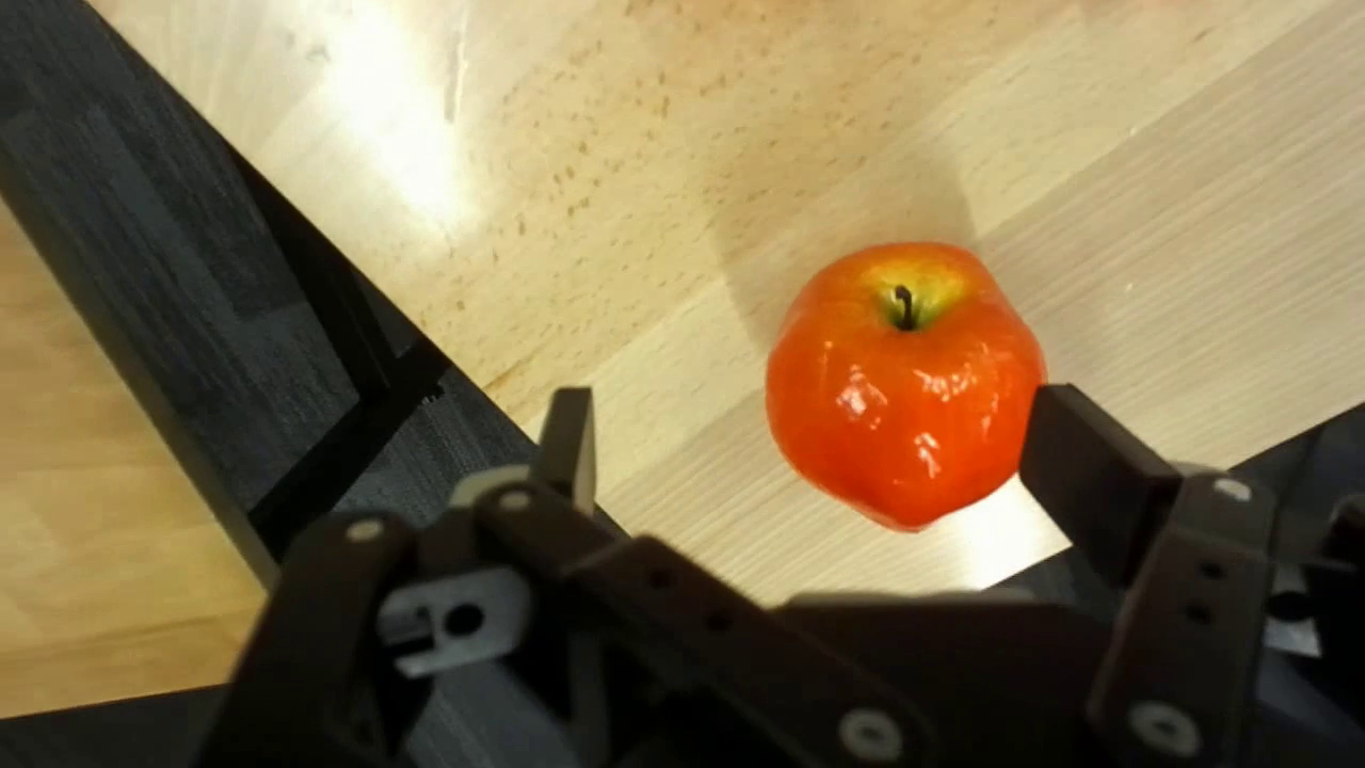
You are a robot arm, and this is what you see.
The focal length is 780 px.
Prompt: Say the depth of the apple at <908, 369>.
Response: 7.8 inches.

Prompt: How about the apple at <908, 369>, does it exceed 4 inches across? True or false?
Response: False.

